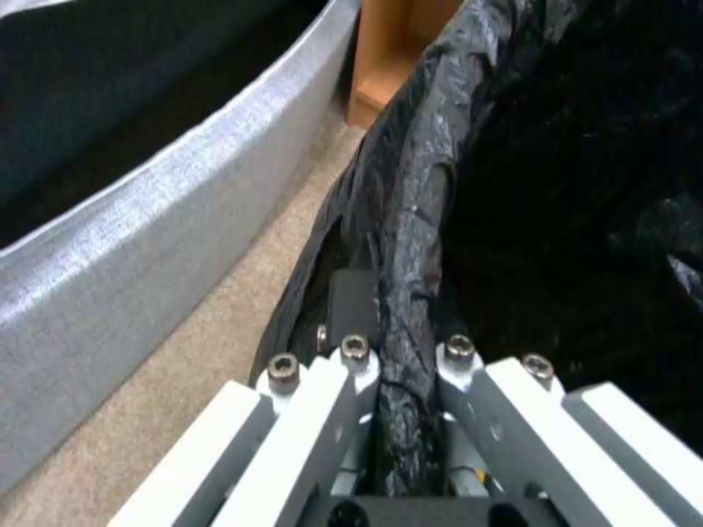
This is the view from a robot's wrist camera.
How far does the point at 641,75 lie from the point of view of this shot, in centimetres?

17.0

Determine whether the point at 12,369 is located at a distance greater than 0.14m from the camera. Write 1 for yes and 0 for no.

1

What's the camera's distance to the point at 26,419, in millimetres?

330

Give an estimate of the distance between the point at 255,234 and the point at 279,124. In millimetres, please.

139

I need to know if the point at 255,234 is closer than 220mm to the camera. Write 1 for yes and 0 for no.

0

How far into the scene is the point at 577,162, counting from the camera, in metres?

0.203

